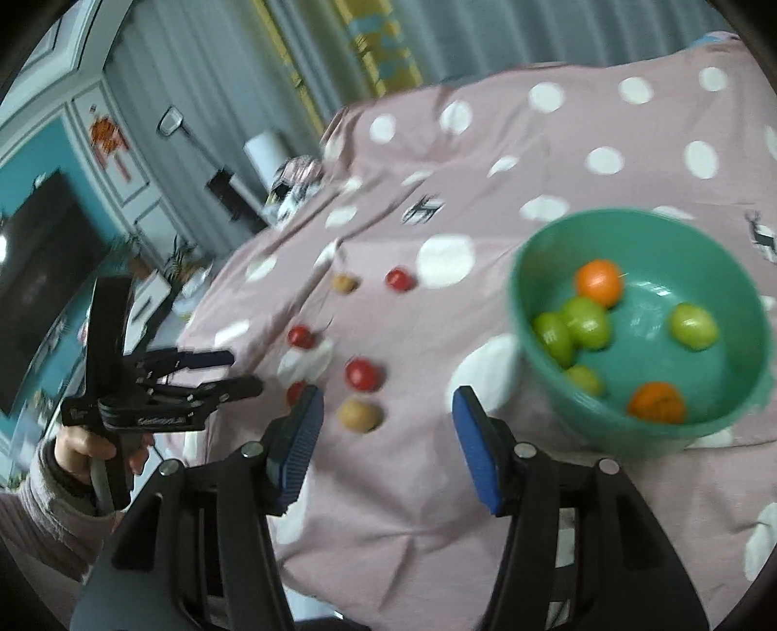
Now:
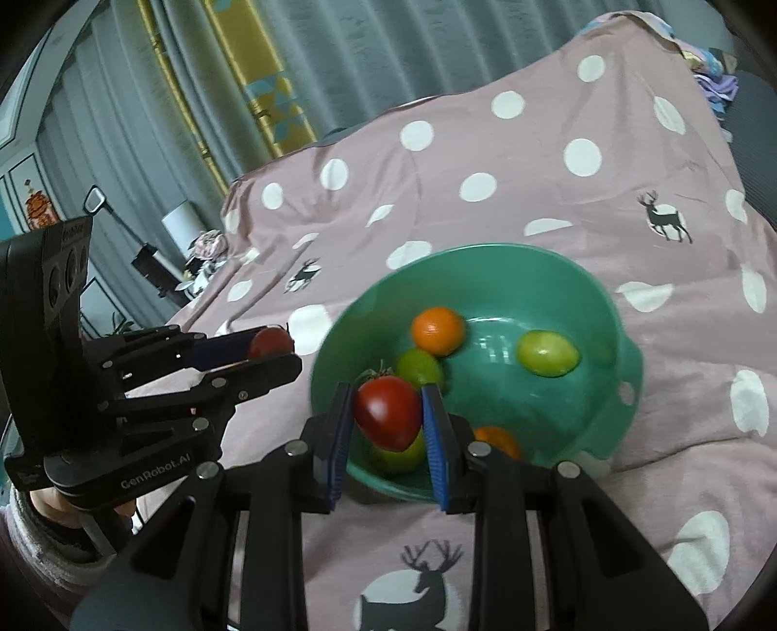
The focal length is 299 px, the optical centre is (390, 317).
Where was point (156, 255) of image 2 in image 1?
[232, 180]
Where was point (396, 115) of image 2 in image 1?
[522, 74]
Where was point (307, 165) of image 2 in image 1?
[426, 104]
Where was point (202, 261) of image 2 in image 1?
[289, 187]
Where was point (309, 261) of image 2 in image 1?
[427, 197]
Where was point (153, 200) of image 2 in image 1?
[234, 127]
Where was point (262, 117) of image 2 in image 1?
[367, 54]
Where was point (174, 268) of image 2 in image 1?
[250, 194]
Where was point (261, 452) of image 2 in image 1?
[385, 386]
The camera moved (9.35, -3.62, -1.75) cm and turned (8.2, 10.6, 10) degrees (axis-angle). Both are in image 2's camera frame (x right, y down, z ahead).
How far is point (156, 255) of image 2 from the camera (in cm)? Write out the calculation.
Same point in image 1: (232, 180)
Lens distortion: too large to triangulate
Depth: about 117.4 cm
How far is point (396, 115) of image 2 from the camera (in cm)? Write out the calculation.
Same point in image 1: (522, 74)
Lens distortion: too large to triangulate
Depth: about 53.4 cm
